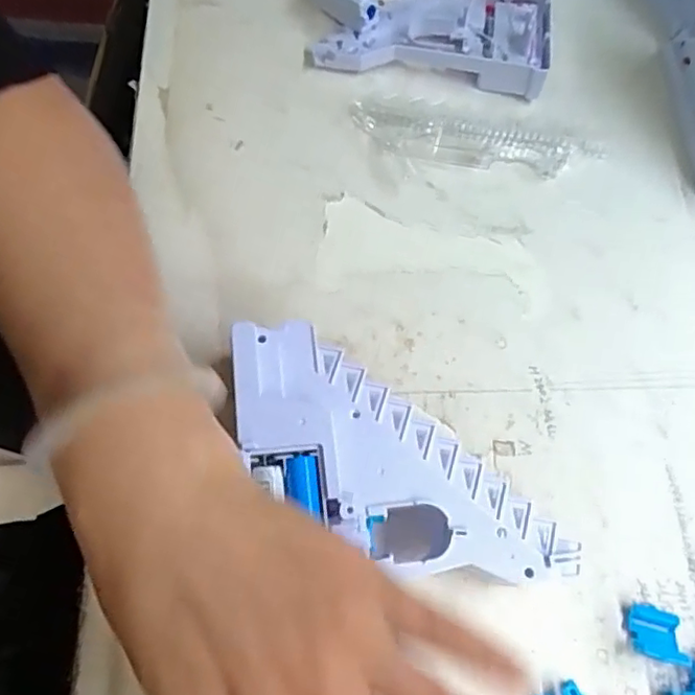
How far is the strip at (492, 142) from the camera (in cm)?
41.2
